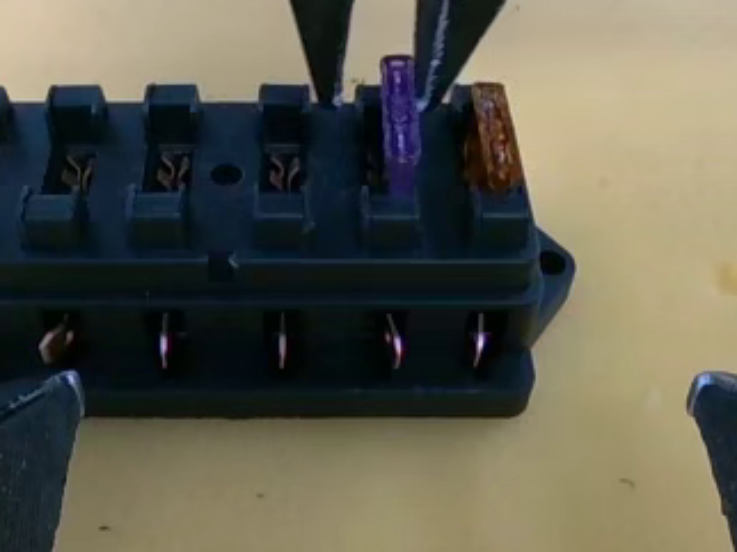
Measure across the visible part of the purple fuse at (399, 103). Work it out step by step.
True size ≈ 2.0 cm
Edges: (398, 55), (403, 192)
Size in pixels = sqrt((403 - 398)^2 + (192 - 55)^2) = 137 px
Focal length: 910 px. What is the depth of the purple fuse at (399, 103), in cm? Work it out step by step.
Depth = focal length * true size / size in pixels = 910 * 2.0 / 137 = 13.3 cm
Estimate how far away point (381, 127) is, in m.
0.14
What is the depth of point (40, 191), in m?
0.14
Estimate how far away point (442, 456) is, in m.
0.14
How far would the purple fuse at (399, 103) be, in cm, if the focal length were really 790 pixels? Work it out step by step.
Depth = focal length * true size / size in pixels = 790 * 2.0 / 137 = 11.5 cm
